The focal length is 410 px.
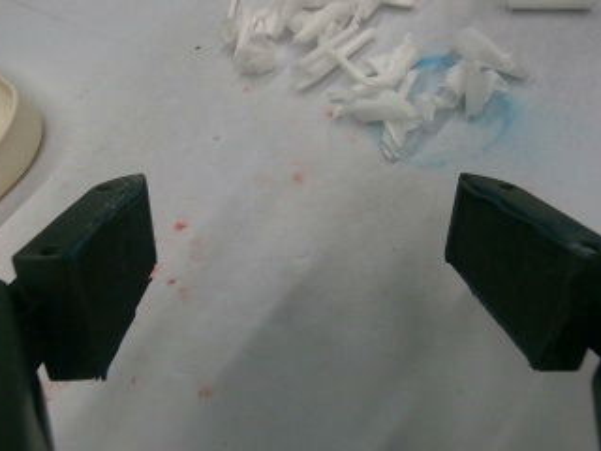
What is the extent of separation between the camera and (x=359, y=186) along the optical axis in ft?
0.445

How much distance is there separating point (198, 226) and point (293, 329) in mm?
52

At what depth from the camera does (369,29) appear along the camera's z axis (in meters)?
0.165

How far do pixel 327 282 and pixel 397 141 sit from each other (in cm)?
5.5

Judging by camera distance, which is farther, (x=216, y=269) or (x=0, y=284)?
(x=216, y=269)

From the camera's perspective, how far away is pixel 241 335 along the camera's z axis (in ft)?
0.400

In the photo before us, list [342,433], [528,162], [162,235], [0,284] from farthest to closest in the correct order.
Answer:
[162,235] → [528,162] → [342,433] → [0,284]

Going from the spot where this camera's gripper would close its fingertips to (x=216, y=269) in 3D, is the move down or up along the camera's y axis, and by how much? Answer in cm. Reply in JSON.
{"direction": "down", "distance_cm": 1.9}

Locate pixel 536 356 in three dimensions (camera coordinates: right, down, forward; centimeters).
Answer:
(4.4, 2.4, 7.7)

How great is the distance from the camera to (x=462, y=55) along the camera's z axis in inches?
5.82

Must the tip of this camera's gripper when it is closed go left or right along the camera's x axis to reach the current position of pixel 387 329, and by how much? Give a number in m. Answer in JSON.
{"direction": "right", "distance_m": 0.025}

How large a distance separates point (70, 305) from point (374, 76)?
13.3cm

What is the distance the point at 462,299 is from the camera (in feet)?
0.368

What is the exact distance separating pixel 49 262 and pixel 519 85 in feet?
0.479

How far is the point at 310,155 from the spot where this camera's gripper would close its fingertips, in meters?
0.044

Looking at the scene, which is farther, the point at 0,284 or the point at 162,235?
the point at 162,235

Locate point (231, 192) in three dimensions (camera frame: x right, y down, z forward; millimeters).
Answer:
(-25, -12, 147)

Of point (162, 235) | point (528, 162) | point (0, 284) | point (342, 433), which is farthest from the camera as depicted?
point (162, 235)

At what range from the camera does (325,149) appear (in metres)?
0.146

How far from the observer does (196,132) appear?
16.6 centimetres

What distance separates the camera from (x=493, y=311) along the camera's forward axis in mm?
88

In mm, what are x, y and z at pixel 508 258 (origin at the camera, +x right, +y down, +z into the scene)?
(41, 7, 82)

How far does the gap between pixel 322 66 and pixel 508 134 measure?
74 millimetres

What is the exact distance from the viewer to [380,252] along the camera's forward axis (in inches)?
4.87

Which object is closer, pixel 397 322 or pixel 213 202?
pixel 397 322

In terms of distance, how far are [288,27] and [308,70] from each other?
0.095 ft

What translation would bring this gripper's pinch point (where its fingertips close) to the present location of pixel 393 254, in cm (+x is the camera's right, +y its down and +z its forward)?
(2.8, 1.3, 1.5)
